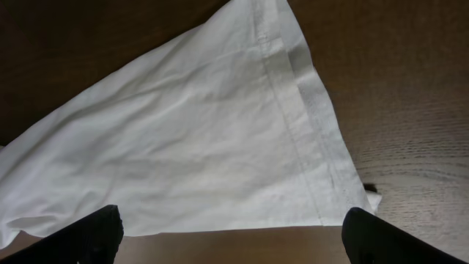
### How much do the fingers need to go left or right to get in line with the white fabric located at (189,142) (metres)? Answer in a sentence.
The left/right displacement of the white fabric located at (189,142) relative to the tool tip is 0.046 metres to the left.

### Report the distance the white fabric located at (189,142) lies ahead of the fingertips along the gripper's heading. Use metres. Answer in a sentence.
The axial distance from the jaws to the white fabric located at (189,142) is 0.148 metres.

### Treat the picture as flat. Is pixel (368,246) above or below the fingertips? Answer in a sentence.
In the picture, pixel (368,246) is below the fingertips.

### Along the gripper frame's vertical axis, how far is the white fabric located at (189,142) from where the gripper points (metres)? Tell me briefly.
It's 0.043 metres down.

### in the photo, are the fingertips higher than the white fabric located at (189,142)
No.

